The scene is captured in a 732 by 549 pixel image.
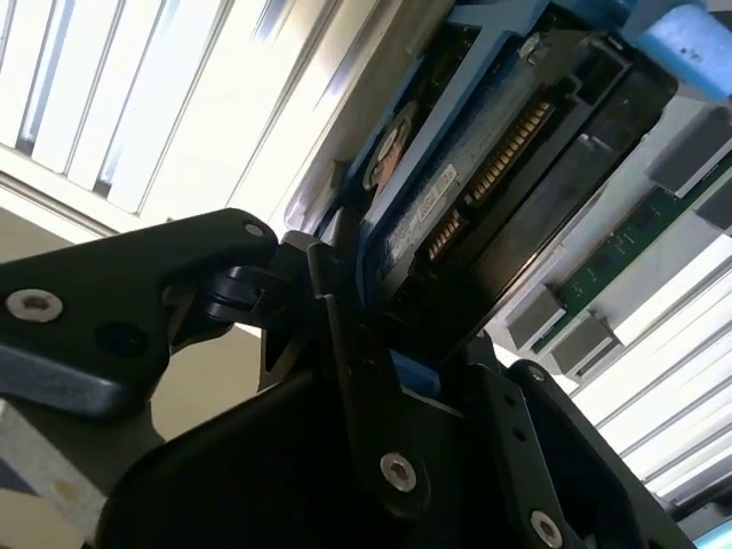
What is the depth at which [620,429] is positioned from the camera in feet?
1.078

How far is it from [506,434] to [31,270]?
0.086 metres

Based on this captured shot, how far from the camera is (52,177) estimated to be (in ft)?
0.823

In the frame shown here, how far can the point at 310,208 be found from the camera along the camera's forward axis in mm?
247

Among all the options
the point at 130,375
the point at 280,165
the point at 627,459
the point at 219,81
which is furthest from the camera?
the point at 627,459

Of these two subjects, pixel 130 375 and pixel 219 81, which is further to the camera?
pixel 219 81

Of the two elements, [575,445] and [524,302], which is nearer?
[575,445]

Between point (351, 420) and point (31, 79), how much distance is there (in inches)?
10.01

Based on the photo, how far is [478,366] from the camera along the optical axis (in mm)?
106

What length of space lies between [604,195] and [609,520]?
18.7 cm

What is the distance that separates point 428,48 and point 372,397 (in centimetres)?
16.6

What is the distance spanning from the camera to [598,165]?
9.1cm

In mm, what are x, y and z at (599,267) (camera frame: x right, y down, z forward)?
(128, -3, 245)

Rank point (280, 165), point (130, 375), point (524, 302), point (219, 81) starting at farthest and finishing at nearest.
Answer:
point (524, 302) > point (280, 165) > point (219, 81) > point (130, 375)

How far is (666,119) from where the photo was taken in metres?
0.211

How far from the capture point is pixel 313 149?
0.234m

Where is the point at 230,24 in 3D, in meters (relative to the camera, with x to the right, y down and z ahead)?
(-0.061, -0.114, 0.206)

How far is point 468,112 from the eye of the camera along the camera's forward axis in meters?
0.123

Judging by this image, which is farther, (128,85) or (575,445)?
(128,85)

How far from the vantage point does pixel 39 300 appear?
0.217 ft

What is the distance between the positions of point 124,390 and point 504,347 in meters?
0.248

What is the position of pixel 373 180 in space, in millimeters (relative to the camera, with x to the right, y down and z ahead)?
(4, -37, 181)

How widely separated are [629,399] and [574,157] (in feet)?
0.935
